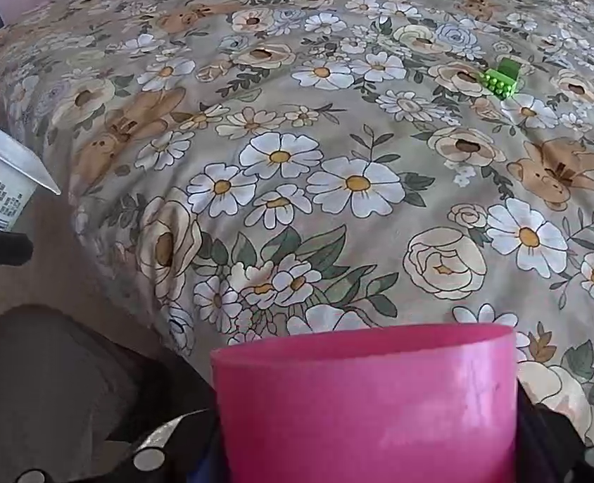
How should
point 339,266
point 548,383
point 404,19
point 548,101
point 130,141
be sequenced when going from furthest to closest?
point 404,19
point 548,101
point 130,141
point 339,266
point 548,383

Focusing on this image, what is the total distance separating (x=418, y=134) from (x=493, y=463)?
0.402 m

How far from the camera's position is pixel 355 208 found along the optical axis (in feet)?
1.148

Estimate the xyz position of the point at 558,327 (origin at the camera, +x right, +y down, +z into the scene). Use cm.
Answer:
(19.3, 6.3, 27.5)

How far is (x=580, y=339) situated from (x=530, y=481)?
0.254 meters

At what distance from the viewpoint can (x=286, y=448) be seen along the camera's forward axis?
0.074m

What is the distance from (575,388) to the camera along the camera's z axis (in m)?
0.247

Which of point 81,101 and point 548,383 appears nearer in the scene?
point 548,383

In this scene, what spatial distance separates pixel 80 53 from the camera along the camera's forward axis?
591mm

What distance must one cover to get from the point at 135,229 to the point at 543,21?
85.8 cm

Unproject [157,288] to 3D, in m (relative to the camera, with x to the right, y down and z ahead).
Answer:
(-0.131, 0.041, 0.386)

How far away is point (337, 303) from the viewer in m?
0.307

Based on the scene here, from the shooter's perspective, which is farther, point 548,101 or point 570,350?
point 548,101

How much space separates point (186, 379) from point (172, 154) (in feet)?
1.728

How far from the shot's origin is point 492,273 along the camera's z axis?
30.6 centimetres

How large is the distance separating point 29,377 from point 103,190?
8.39 inches

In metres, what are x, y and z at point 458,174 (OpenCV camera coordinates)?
(0.151, -0.065, 0.387)

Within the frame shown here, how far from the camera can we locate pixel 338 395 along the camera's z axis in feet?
0.234

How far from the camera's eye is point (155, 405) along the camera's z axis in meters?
0.637

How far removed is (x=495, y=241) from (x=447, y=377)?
0.289 metres

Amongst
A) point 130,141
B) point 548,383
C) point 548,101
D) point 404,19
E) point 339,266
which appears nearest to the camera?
point 548,383

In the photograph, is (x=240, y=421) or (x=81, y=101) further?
(x=81, y=101)

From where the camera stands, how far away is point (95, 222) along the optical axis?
16.95 inches
